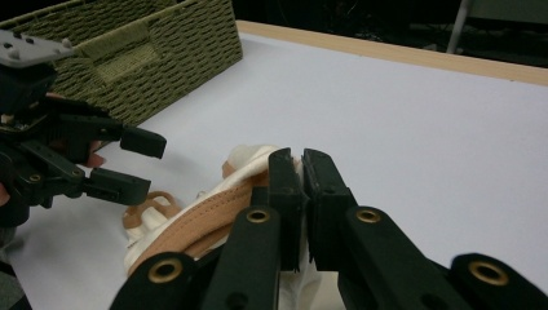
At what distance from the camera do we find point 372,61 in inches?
17.07

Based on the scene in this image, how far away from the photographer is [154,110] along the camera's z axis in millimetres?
411

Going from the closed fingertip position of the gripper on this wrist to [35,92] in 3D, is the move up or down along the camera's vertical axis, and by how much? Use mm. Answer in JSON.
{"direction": "up", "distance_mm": 50}

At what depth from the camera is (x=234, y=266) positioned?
0.054 meters

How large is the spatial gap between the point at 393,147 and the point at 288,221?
0.255 m

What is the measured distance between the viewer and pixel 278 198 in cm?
7.6

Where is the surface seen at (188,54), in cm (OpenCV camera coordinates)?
(-12.8, -15.0, 42.0)

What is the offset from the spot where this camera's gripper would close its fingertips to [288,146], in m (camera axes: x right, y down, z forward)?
(0.009, -0.016, 0.212)

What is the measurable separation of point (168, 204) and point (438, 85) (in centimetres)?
35.7

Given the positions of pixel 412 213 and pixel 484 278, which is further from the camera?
pixel 412 213

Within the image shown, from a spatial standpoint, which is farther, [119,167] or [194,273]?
[119,167]

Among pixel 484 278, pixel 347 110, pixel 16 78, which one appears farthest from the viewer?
pixel 347 110

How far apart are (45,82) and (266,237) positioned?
213mm

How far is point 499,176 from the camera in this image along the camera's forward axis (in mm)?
255

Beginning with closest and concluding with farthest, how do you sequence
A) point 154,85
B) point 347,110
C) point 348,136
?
point 348,136, point 347,110, point 154,85

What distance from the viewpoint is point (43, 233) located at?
0.286 m

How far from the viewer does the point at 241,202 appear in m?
0.122

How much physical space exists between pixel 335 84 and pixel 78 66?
32.5cm

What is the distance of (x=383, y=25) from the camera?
1.706m

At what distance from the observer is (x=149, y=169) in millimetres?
330

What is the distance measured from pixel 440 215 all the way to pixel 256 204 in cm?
21.2

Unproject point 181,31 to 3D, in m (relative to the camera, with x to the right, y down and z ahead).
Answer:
(-0.132, -0.177, 0.402)

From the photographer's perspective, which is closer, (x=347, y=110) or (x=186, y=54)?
(x=347, y=110)

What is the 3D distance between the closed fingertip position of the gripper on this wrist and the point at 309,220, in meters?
0.029

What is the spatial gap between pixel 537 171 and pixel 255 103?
313mm

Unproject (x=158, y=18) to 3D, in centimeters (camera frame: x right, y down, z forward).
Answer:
(-15.3, -18.1, 37.0)

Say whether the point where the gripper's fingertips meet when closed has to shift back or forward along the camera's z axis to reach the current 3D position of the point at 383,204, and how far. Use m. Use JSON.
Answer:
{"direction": "forward", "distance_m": 0.140}
